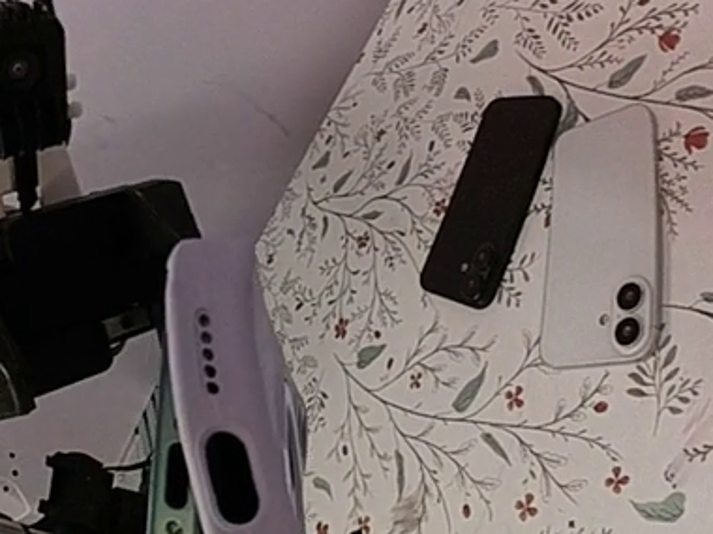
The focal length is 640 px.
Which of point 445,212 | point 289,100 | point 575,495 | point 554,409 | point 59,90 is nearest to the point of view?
point 59,90

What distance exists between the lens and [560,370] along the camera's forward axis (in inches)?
12.87

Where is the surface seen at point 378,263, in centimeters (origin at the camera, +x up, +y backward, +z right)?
(0.3, -50.3, 1.7)

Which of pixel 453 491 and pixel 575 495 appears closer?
pixel 575 495

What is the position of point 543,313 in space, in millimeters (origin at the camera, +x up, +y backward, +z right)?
(-27, -351, 105)

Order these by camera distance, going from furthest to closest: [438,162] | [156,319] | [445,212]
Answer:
1. [438,162]
2. [445,212]
3. [156,319]

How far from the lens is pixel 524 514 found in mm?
309

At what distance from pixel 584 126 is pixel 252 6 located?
0.448 metres

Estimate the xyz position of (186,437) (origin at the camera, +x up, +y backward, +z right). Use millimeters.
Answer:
(-21, -75, -21)

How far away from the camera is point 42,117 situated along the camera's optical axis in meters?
0.206

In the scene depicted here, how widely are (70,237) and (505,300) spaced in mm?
252

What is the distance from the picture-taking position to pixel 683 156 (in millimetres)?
305

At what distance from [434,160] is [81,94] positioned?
39.7cm

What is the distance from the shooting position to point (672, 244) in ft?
0.971

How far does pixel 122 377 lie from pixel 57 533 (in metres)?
0.278

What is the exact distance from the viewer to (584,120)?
1.225 ft

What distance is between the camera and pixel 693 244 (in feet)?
0.938

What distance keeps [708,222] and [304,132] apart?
0.546 m

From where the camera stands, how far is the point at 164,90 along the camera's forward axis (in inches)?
26.27

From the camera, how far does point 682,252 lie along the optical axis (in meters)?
0.290

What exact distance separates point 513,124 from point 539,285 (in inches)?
4.71

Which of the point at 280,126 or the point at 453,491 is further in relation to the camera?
the point at 280,126

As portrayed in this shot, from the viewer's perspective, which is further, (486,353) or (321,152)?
(321,152)
